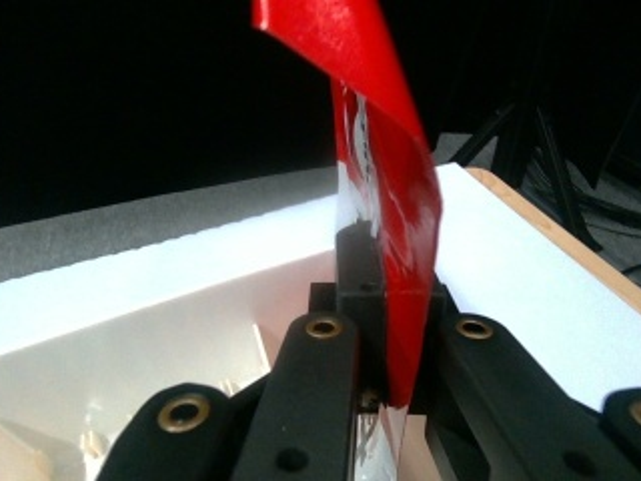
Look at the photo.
Between the surface at [621, 61] and the surface at [7, 301], the object deeper in the scene is the surface at [621, 61].
In the comparison between the surface at [295, 177] and the surface at [381, 383], the closer to the camera is the surface at [381, 383].
The segment joining the surface at [179, 137] and the surface at [621, 61] has a length of 1.204 m.
The distance between the lens and the surface at [635, 85] is 1.074 m.
From the lens, the surface at [179, 137] is about 1.283 m away.
